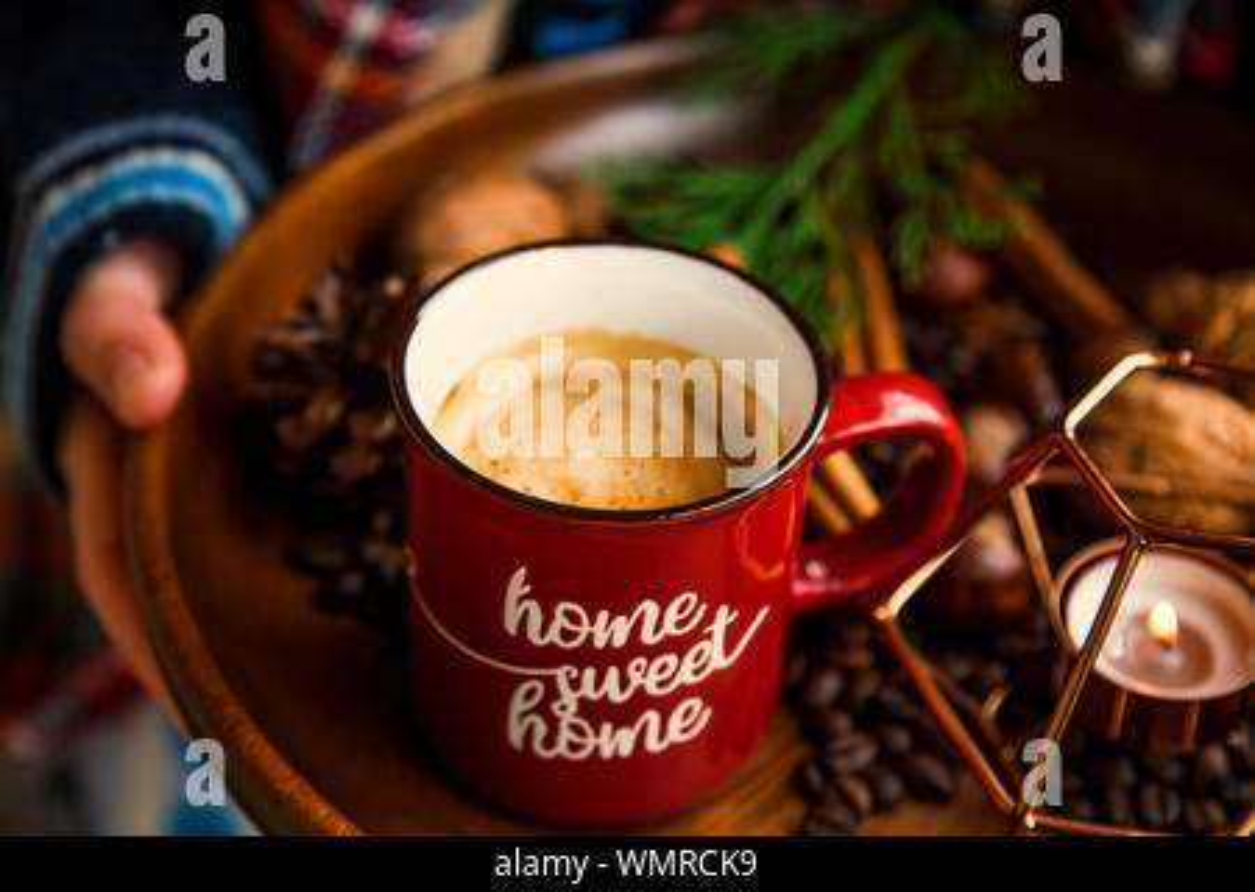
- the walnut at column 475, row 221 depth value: 50 centimetres
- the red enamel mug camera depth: 37 centimetres
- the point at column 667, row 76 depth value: 56 centimetres
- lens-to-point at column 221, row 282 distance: 49 centimetres
